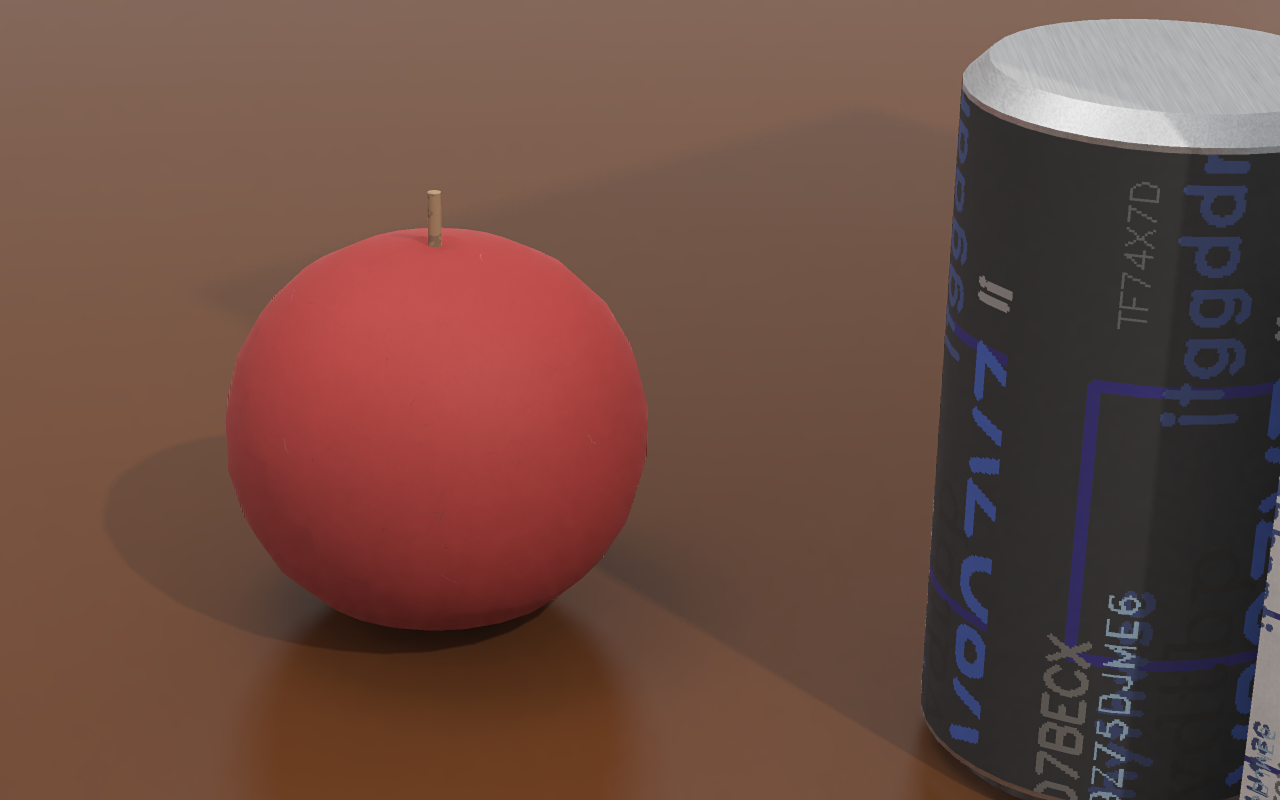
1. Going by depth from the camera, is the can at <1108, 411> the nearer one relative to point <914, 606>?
Yes.
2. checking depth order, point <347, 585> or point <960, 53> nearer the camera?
point <347, 585>
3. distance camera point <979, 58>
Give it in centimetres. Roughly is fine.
41
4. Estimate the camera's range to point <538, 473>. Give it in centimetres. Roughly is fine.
44
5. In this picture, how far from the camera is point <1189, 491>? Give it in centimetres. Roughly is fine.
39
